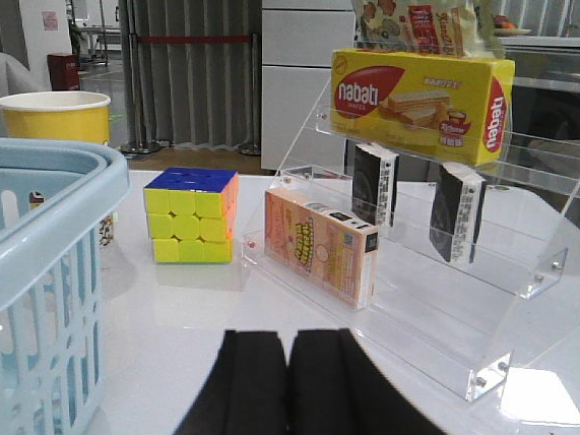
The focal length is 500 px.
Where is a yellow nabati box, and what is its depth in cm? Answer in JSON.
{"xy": [434, 106], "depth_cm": 47.1}
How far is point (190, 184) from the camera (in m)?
0.570
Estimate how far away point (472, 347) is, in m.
0.448
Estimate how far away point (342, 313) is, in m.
0.492
